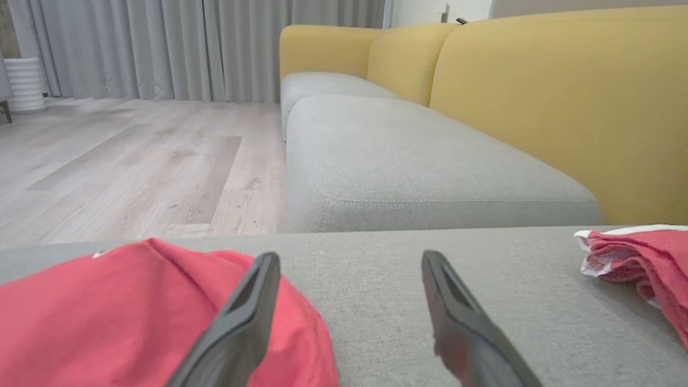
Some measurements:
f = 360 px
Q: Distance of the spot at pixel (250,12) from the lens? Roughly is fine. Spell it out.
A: Three hundred twenty-four centimetres.
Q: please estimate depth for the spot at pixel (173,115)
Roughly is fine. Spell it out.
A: Two hundred seventy-one centimetres.
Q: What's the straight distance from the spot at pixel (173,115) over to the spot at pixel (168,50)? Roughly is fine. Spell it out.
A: Eighty-six centimetres.
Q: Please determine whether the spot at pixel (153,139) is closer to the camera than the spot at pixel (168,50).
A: Yep.
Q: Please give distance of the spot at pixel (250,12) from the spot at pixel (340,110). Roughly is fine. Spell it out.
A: Two hundred fifty-nine centimetres.
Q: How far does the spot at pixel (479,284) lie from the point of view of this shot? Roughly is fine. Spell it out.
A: Twenty-eight centimetres.
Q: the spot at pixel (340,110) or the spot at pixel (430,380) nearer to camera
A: The spot at pixel (430,380).
